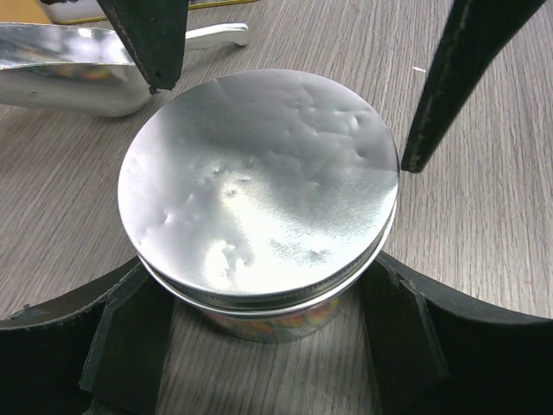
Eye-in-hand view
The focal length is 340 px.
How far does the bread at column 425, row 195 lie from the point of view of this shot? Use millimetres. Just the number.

Not in the image.

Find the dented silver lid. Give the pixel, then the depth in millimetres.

column 259, row 186, 94 mm

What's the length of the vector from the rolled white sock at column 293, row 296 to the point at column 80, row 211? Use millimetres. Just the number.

Not in the image.

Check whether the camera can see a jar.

Yes.

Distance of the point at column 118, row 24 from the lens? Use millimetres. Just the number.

102

